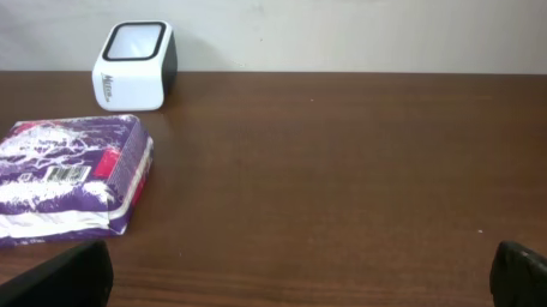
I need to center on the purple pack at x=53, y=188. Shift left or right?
left

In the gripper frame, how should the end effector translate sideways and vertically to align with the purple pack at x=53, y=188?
left by 191 mm, down by 104 mm

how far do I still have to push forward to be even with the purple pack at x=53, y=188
about 176 mm

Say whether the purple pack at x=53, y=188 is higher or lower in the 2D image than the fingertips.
higher

